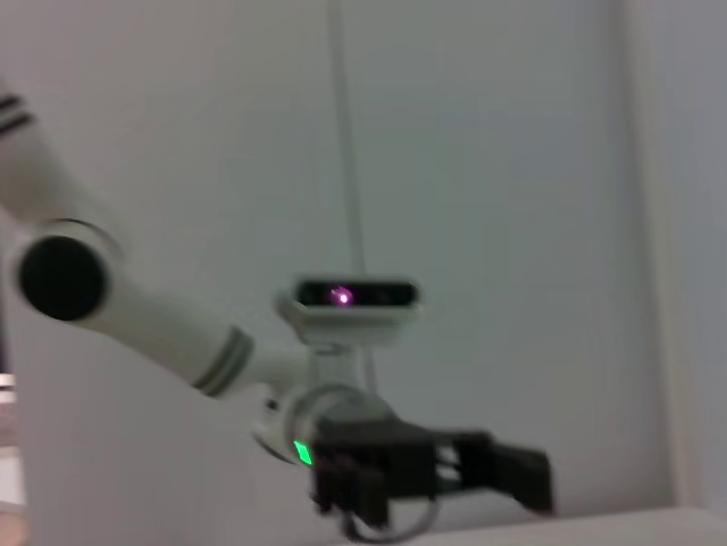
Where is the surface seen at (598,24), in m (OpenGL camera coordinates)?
(0.253, 0.279, -0.776)

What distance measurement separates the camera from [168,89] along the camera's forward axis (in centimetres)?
70.9

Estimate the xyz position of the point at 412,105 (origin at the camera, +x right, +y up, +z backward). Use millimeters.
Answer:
(45, 183, -745)

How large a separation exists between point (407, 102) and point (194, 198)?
0.813 ft

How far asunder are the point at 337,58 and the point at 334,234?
0.613ft

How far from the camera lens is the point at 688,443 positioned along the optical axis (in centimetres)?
77.3

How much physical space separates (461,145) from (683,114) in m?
0.232

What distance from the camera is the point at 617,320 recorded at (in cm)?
78.2

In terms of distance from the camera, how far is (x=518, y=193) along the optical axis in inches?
30.06

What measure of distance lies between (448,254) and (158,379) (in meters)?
0.330

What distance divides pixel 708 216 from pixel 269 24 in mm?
498

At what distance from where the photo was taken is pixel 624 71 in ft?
2.562

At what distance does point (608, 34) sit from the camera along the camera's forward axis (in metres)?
0.778

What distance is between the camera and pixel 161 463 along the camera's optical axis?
703 millimetres

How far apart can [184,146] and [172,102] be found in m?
0.045

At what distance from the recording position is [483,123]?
2.484 feet

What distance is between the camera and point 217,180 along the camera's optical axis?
71.7 centimetres

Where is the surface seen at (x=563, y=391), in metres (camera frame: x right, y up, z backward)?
(0.215, -0.131, -0.772)
